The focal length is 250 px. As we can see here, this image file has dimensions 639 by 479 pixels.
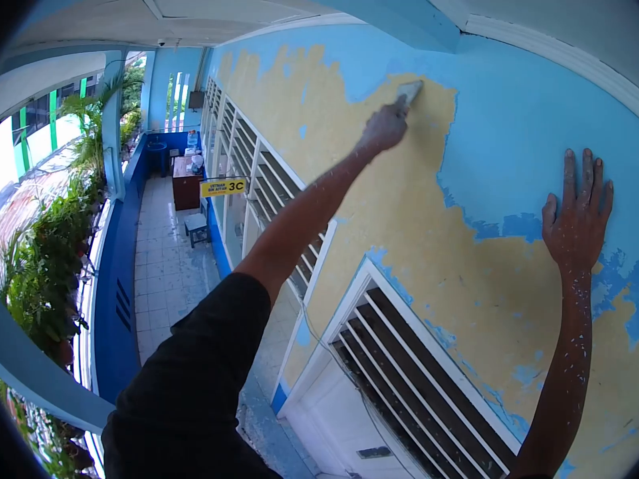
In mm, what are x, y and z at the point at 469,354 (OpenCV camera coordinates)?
(309, 246, 403)

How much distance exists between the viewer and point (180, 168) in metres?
4.881

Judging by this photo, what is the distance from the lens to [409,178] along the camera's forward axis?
1.636ft

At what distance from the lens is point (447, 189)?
0.426m

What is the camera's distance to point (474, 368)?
390mm

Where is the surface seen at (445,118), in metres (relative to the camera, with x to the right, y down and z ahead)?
(0.247, -0.241, 0.397)

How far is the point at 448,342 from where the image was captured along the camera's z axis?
1.483 feet

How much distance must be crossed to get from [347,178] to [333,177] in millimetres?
27

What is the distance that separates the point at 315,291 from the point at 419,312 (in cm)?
49.2

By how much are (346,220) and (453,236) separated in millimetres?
348

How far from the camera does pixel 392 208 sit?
561 millimetres

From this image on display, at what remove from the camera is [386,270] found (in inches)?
23.77

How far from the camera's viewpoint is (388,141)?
39.4 cm

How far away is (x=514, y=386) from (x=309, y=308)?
2.727ft

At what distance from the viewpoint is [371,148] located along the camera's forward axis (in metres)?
0.374

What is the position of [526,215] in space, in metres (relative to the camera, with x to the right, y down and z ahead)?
(0.340, -0.038, 0.297)
